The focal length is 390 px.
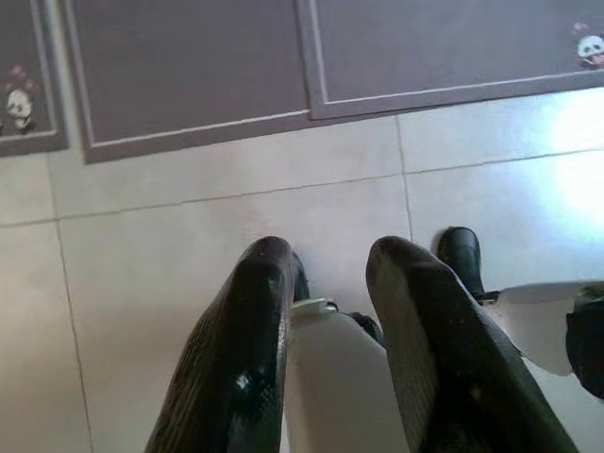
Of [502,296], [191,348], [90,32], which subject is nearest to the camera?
[191,348]

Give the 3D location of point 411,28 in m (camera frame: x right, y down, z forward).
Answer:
(0.174, -0.322, 0.624)

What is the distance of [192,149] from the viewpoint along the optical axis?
62.8cm

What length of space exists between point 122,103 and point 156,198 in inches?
6.38

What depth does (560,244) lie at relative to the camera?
65.8cm

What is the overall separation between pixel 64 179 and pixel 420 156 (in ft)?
1.93

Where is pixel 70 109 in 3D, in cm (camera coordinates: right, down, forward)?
(-37.7, -18.8, 61.5)

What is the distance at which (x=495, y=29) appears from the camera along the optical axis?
631 millimetres

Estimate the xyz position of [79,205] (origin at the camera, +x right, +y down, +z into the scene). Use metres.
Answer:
(-0.368, -0.033, 0.626)

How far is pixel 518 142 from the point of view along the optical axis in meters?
0.65

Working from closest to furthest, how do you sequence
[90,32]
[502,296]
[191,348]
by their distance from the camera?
[191,348]
[502,296]
[90,32]

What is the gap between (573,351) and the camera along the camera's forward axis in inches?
13.21

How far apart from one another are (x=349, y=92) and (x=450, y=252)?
31.1cm

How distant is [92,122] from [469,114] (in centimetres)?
62.0

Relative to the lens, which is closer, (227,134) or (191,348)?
(191,348)

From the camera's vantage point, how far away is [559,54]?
63.8 cm

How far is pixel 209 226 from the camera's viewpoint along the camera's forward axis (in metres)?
0.63

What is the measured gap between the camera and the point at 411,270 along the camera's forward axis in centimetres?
7.5

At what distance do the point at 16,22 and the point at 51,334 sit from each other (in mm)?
503

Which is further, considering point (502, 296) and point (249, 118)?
point (249, 118)

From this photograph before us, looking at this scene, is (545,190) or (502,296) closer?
(502,296)

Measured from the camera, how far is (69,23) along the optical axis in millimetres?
605

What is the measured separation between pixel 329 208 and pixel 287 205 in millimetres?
71
